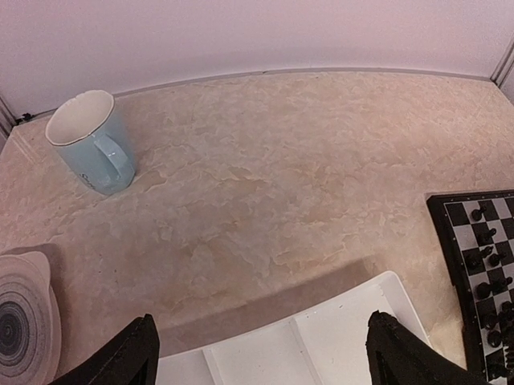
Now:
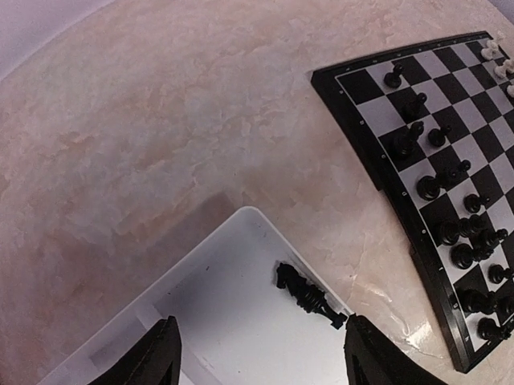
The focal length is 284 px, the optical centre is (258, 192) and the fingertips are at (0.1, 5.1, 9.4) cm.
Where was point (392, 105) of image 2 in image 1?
[473, 232]
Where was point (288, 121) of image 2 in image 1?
[408, 224]
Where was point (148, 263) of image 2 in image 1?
[295, 291]
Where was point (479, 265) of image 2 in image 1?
[503, 349]
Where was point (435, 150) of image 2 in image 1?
[492, 267]
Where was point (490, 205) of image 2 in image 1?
out of view
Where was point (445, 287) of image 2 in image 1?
[480, 358]
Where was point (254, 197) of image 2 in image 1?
[380, 268]
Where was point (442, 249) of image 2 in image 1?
[484, 331]
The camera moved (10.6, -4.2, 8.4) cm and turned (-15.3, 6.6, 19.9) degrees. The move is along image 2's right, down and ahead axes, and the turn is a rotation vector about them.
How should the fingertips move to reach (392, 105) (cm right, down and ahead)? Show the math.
In image 1: (473, 232)
Lens distortion: too large to triangulate
Depth by eye ≈ 21.0 cm
Right of the camera ≈ 11.1 cm
Down from the camera ≈ -7.3 cm
From the fingertips = (right, down, depth) - fingertips = (11.1, -7.3, 21.0) - (0.1, 5.1, 9.4) = (11.0, -12.4, 11.6) cm
Is that point where the fingertips would close? no
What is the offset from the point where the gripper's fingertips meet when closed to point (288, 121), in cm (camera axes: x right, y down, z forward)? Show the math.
In image 1: (408, 224)
Lens distortion: too large to triangulate
Depth by eye ≈ 22.7 cm
Right of the camera ≈ 2.5 cm
Down from the camera ≈ -5.9 cm
From the fingertips = (right, down, depth) - fingertips = (2.5, -5.9, 22.7) - (0.1, 5.1, 9.4) = (2.4, -11.0, 13.3) cm
Is that point where the fingertips would close? no
